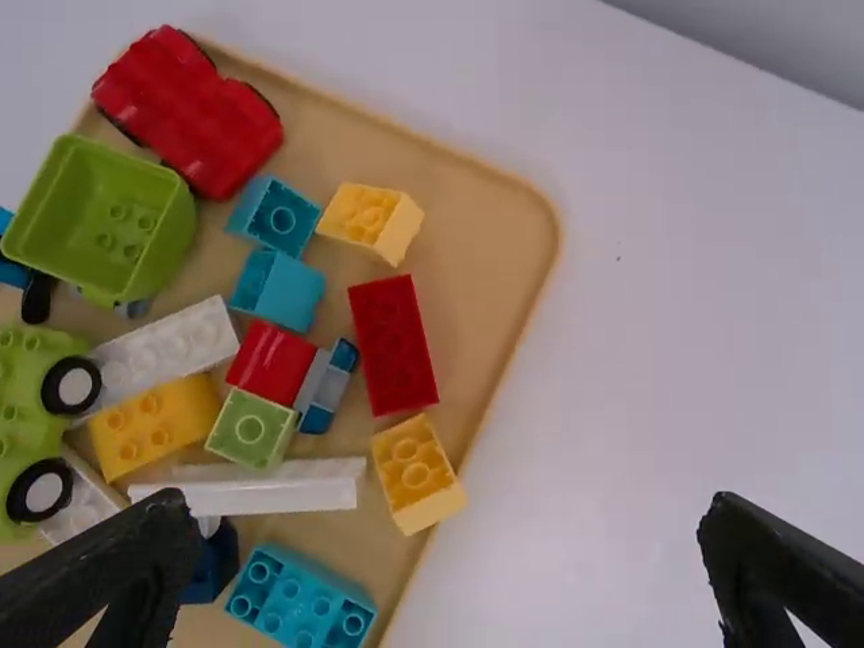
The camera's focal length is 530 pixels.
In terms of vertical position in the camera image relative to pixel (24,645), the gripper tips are further up.
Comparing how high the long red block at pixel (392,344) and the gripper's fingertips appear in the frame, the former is higher.
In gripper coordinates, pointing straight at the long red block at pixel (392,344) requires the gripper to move down.
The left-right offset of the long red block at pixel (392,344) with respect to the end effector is 2.5cm left.
